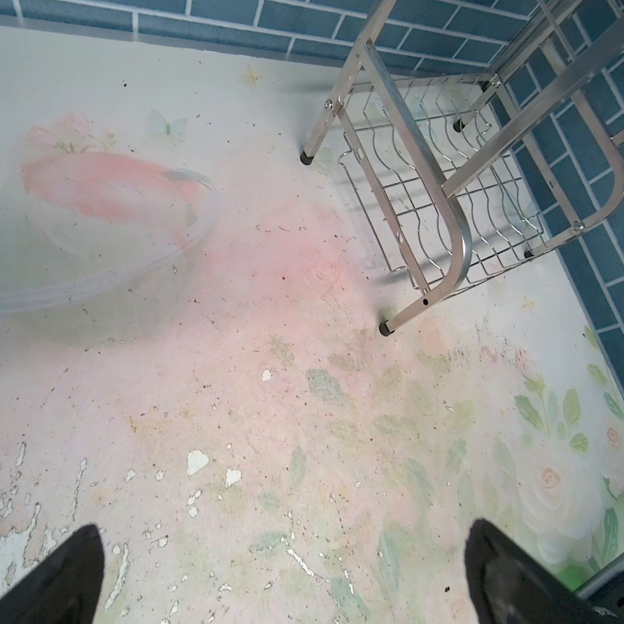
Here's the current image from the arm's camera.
(1) What do the fingertips have to move, sideways, up/down and forward/back, to reach the rack at 452,187 in centimetres?
Solution: 13.7 centimetres to the right, 4.0 centimetres up and 25.1 centimetres forward
